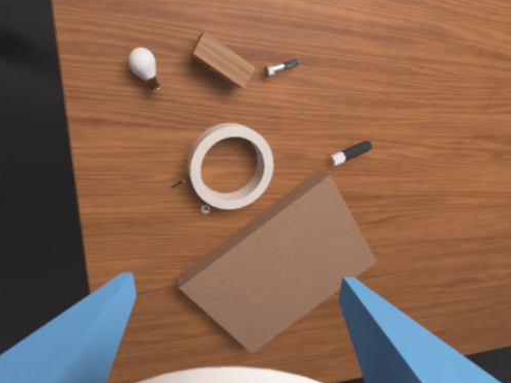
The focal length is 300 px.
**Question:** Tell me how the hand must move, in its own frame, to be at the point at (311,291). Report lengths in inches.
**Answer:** right: 4.4 inches, down: 7.9 inches and forward: 9.5 inches

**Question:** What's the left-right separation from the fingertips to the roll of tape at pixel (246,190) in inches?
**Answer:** right: 0.4 inches

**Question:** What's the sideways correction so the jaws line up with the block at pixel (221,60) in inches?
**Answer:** left: 0.7 inches

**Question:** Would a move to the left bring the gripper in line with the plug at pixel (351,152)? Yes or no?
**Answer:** no

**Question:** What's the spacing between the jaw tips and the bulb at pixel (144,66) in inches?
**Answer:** approximately 9.0 inches

